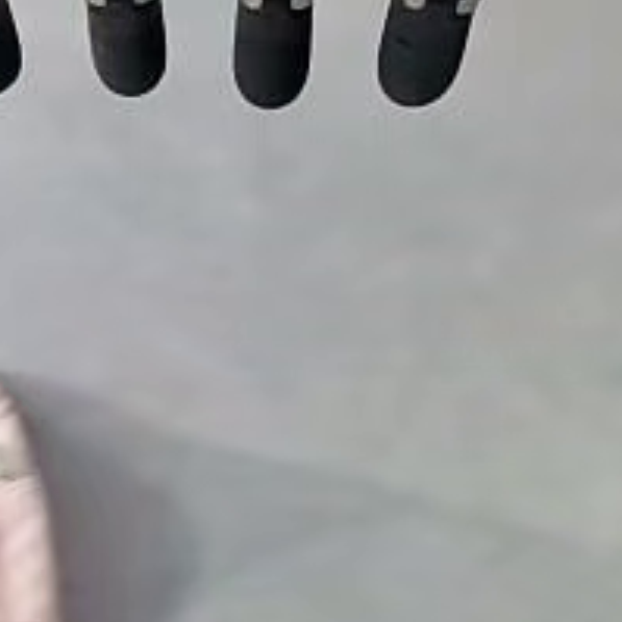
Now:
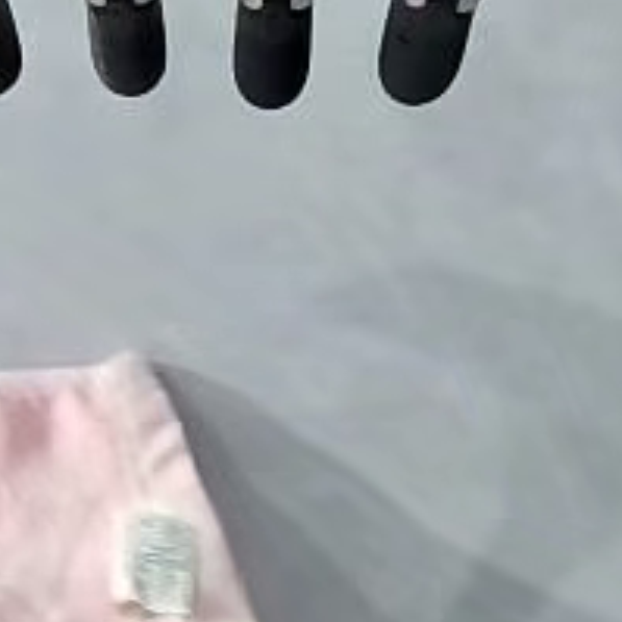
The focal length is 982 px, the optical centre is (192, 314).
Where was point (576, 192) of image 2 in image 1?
[222, 256]
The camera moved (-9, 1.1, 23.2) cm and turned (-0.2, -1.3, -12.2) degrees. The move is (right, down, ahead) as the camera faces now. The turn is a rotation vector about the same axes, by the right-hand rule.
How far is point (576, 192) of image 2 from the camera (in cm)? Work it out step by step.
Same point in image 1: (222, 256)
Lens distortion: small
With the camera's turn undone = (222, 256) rotated by (0.2, 1.3, 12.2) degrees = (256, 263)
Shift in x = 256 - 576 = -320 px
Pixels from centre = 256 - 192 = 64 px
Depth = (focal length · move right - pixels from centre · move ahead) / shift = (982 · (-9) - 64 · 23.2) / (-320) = (-8838 - 1484.8) / (-320) = -10322.8 / (-320) = 32.3 cm
